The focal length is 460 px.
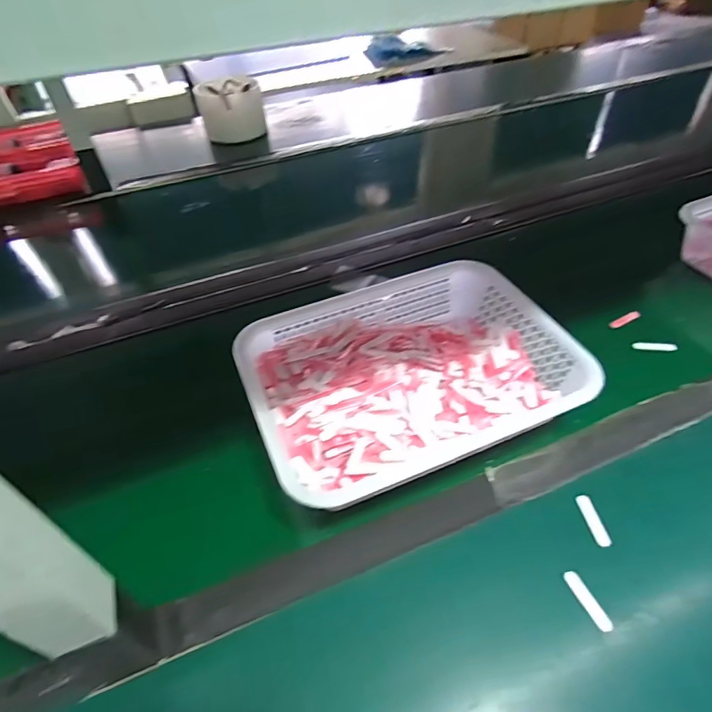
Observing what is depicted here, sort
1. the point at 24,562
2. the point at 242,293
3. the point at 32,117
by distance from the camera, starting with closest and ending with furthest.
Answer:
the point at 24,562 < the point at 242,293 < the point at 32,117

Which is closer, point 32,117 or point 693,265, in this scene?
point 693,265

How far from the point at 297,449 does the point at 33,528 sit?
0.250m

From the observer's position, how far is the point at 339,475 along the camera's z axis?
458 mm

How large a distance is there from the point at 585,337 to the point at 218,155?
0.997 meters

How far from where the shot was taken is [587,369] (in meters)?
0.512

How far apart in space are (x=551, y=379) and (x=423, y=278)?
211 mm

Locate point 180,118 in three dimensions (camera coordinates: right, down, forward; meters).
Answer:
(-0.531, -0.718, 1.401)

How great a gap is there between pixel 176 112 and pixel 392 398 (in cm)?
133.4

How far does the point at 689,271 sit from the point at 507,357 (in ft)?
1.350

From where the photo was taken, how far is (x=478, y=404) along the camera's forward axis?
52.0cm

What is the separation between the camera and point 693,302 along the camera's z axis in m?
0.763

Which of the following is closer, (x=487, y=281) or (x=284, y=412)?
(x=284, y=412)

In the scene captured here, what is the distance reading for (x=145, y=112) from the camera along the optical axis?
1350 mm

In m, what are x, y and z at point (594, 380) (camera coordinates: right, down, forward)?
(0.254, 0.027, 0.495)

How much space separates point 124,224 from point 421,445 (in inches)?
38.28

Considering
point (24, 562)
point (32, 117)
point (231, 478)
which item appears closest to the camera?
point (24, 562)

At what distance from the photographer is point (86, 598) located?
298 mm

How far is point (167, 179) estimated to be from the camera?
108.6 cm

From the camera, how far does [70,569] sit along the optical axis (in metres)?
0.283

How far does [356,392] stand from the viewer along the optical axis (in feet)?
1.661

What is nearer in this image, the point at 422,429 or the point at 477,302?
the point at 422,429

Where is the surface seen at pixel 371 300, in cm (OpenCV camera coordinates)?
(2.0, -7.5, 62.1)
